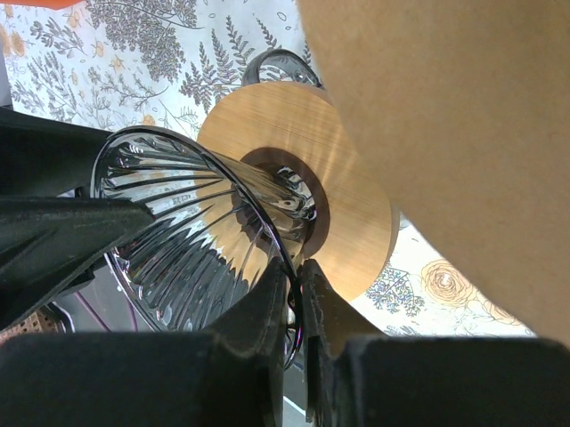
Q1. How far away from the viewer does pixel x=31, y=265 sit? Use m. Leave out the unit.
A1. 0.155

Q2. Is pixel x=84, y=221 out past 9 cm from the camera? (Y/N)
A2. Y

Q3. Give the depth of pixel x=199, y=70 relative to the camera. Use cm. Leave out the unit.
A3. 33.6

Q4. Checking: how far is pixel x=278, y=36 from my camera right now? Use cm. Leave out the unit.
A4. 28.1

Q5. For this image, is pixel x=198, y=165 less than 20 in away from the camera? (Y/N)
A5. Y

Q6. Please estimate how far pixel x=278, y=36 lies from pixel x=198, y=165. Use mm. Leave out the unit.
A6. 164

